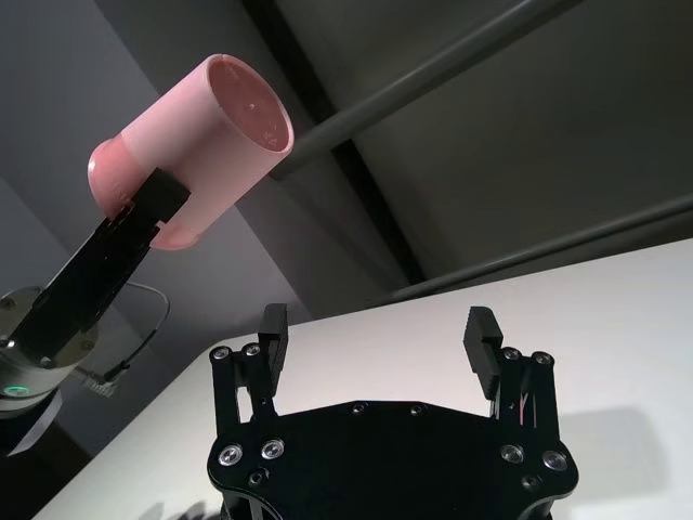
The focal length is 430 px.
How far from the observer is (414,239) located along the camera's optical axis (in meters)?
1.037

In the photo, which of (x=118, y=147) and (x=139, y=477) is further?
(x=139, y=477)

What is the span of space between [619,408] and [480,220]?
2.294ft

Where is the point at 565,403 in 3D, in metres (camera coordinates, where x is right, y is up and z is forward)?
(0.152, -0.098, 0.298)

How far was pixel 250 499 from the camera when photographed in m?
0.098

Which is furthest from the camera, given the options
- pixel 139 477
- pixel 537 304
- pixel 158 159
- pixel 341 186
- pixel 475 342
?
pixel 341 186

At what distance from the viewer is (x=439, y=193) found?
0.939 metres

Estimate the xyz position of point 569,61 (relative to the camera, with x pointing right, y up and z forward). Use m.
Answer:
(0.379, 0.350, 0.728)

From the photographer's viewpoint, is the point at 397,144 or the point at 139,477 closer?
the point at 139,477

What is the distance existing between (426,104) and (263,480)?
855 millimetres

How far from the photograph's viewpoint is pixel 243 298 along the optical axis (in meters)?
0.817

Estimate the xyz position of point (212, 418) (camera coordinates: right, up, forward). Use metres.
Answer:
(-0.185, -0.209, 0.576)

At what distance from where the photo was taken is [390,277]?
3.450 ft

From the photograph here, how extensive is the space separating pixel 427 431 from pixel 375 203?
0.957 m

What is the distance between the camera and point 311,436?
110 mm

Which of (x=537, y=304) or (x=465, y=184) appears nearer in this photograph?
(x=537, y=304)

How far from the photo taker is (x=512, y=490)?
101 millimetres

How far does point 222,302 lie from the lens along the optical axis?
0.850 m

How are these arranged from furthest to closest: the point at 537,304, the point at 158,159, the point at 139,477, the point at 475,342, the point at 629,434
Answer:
the point at 139,477 → the point at 537,304 → the point at 629,434 → the point at 158,159 → the point at 475,342

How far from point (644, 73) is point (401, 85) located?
415 mm

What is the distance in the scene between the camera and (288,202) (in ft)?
2.686

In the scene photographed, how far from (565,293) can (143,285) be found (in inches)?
32.20

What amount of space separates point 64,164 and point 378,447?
935mm
